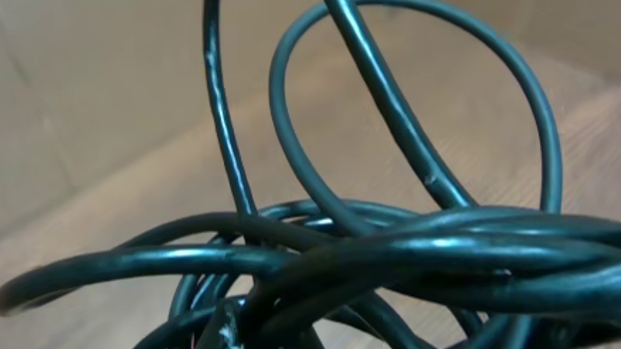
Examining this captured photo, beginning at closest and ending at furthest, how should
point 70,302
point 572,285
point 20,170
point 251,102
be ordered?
1. point 572,285
2. point 70,302
3. point 20,170
4. point 251,102

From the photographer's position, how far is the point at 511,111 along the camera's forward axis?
2.316 ft

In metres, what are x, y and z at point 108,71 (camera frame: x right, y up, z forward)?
(-0.232, 0.118, 0.506)

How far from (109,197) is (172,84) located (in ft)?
0.54

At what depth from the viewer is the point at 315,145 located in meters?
0.64

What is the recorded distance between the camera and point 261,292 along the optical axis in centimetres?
9.0

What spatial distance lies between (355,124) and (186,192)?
0.26 m

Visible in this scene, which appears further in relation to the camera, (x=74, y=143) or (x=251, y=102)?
(x=251, y=102)

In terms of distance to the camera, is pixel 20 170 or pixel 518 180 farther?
pixel 518 180

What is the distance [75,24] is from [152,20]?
3.56 inches

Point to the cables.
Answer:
(411, 247)

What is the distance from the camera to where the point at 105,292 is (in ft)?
1.53

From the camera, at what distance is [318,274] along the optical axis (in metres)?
0.08

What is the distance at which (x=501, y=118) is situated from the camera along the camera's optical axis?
2.269 ft

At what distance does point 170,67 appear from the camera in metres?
0.57

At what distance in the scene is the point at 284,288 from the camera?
0.288 feet

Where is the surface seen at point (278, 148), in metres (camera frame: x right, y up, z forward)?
(-0.045, 0.036, 0.627)

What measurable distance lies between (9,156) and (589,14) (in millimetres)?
836
